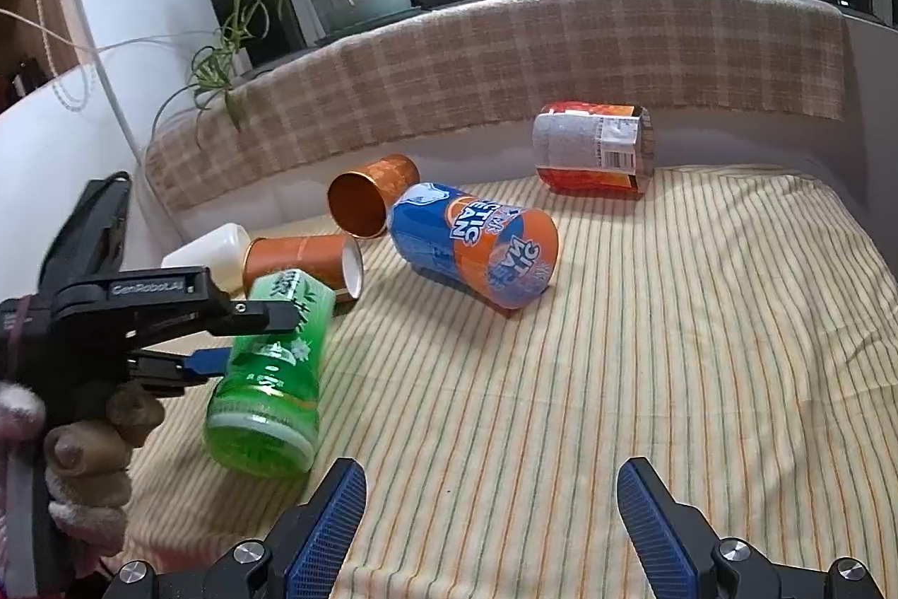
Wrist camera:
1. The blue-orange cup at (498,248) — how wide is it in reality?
5.6cm.
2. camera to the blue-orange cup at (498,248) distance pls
24.6cm.
